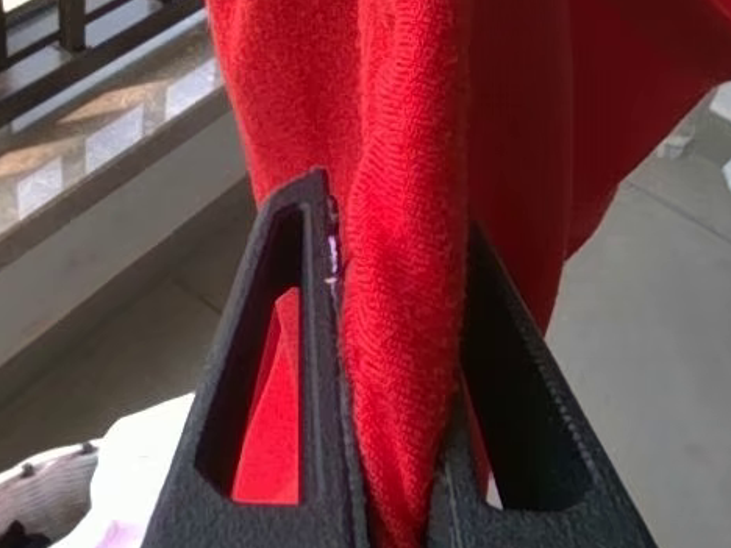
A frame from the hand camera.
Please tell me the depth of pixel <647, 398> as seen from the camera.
127.5 cm
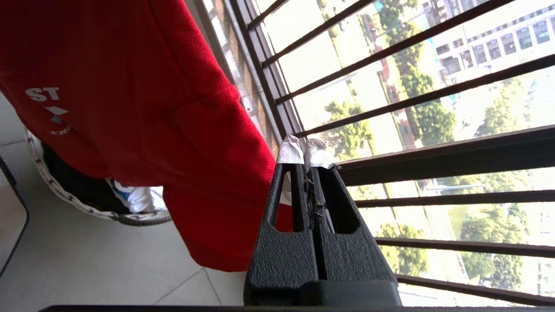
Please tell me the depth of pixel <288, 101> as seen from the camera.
94.9 cm
